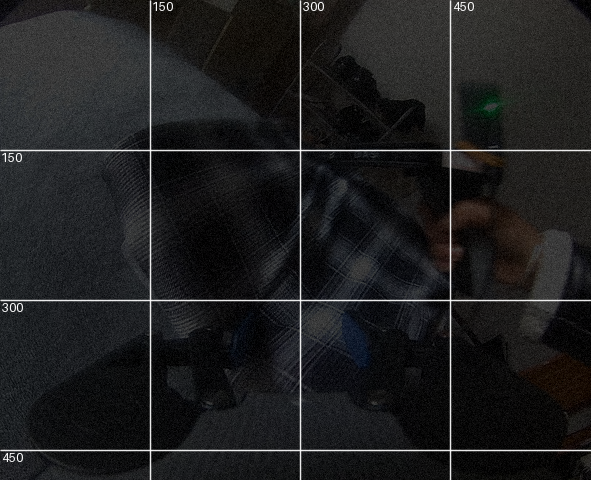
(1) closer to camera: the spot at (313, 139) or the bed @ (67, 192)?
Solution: It looks like the bed @ (67, 192) is nearer.
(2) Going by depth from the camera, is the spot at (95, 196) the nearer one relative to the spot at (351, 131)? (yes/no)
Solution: Yes.
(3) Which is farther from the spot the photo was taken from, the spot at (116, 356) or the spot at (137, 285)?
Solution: The spot at (137, 285) is the more distant one.
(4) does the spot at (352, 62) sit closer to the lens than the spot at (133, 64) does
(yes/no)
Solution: No.
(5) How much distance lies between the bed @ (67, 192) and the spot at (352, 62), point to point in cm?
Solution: My estimate is 103.7 cm.
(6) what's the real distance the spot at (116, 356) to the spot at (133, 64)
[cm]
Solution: Estimated: 41.8 cm.
